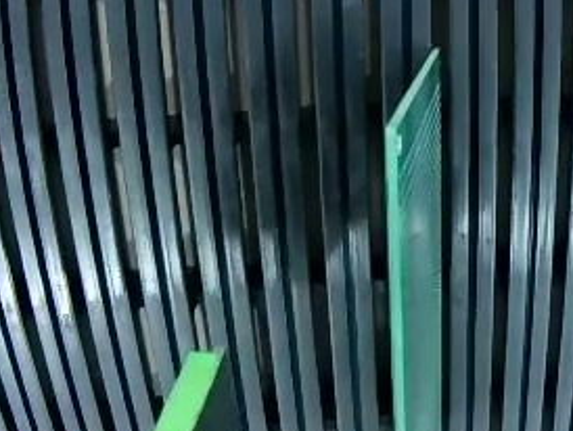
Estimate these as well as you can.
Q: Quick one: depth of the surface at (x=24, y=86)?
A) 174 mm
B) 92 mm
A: A) 174 mm
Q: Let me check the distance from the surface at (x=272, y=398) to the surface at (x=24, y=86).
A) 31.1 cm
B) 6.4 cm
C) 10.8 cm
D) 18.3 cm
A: C) 10.8 cm
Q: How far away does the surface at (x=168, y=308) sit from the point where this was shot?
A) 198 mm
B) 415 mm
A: A) 198 mm
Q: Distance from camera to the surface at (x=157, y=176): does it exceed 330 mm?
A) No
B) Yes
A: A) No
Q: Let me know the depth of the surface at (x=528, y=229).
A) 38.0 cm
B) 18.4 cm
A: B) 18.4 cm
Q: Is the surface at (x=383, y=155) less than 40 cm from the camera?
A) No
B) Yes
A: B) Yes
